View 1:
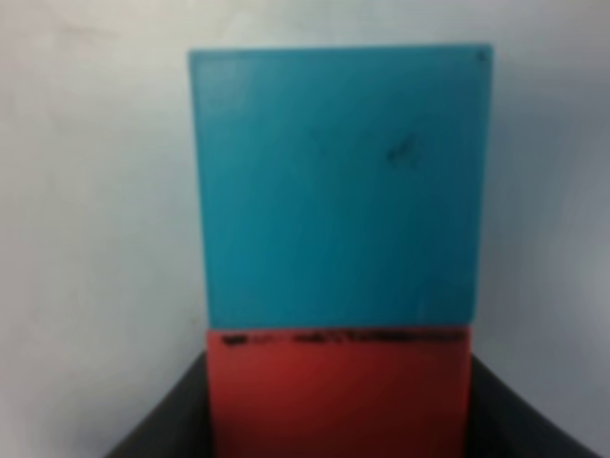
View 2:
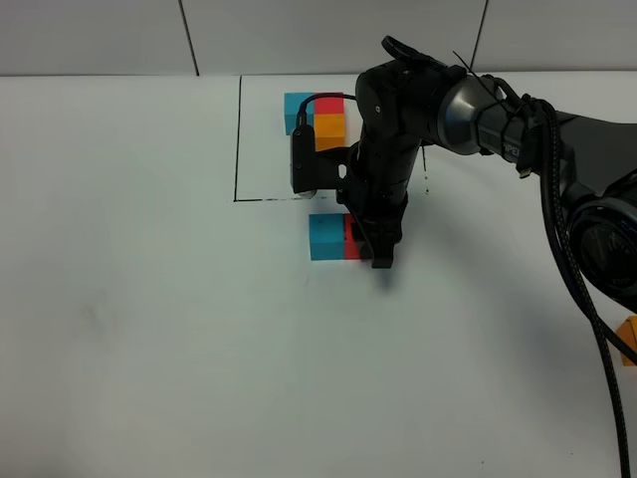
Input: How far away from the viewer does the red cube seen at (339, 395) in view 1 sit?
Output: 9 centimetres
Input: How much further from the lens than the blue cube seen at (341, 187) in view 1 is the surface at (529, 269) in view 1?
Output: 5 centimetres
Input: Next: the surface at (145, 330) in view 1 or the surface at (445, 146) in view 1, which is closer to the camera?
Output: the surface at (445, 146) in view 1
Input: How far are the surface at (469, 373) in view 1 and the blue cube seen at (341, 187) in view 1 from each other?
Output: 4 centimetres
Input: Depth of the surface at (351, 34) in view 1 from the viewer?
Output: 12 centimetres
